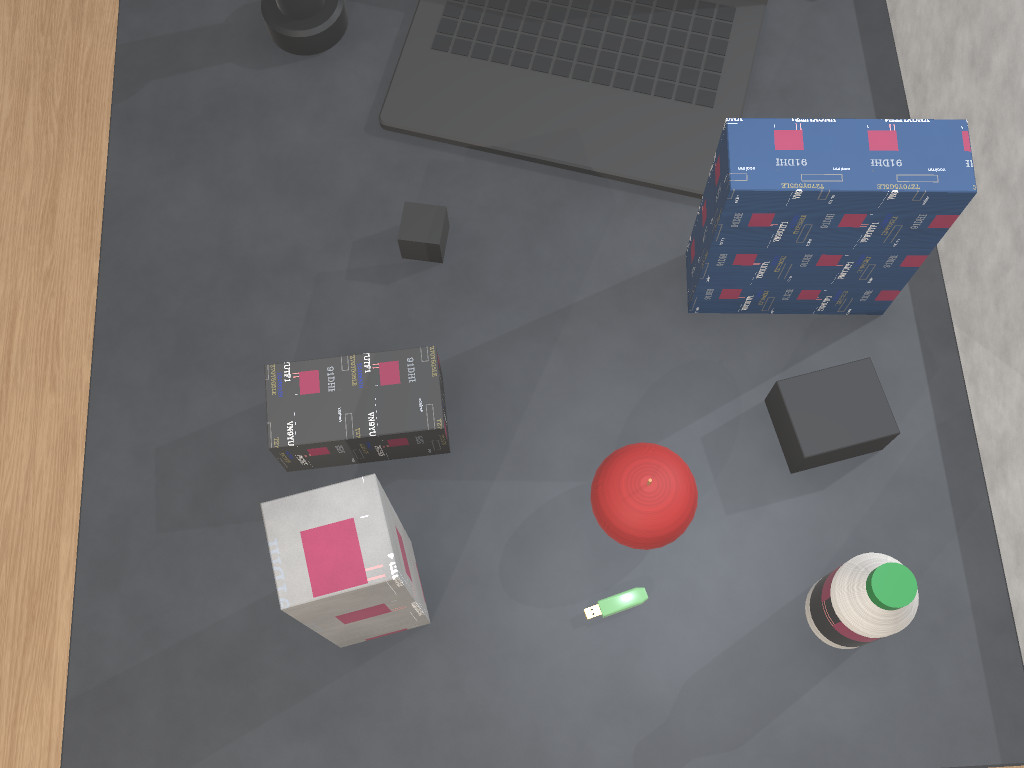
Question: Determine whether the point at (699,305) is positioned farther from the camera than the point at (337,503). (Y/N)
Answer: Y.

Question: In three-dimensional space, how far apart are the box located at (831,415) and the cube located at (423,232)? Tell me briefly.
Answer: It comes to 362 millimetres.

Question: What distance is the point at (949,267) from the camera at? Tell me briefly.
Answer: Close to 1797 millimetres.

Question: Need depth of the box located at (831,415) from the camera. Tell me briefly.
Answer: Around 842 millimetres.

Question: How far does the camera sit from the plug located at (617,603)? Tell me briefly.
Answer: About 834 millimetres from the camera.

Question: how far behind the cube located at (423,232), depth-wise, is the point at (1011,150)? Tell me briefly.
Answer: The point at (1011,150) is 643 millimetres farther back.

